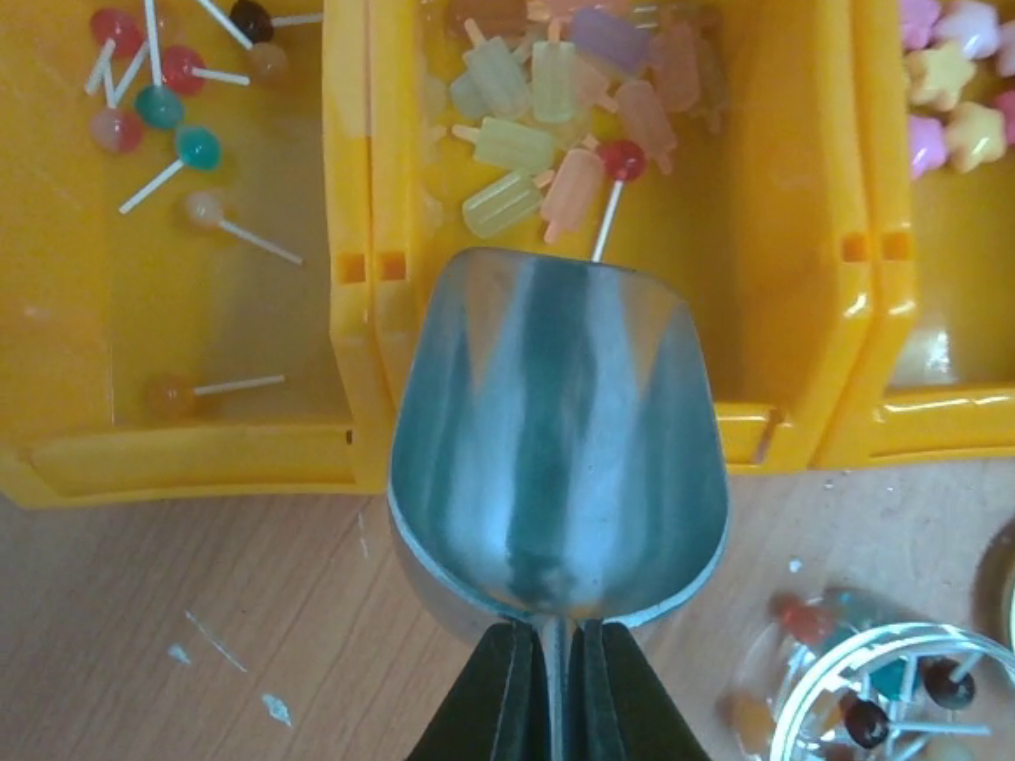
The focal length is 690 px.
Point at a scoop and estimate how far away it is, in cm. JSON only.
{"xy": [557, 474], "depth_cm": 11.8}
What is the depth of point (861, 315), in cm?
16.5
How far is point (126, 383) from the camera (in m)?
0.226
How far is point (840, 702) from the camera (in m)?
0.225
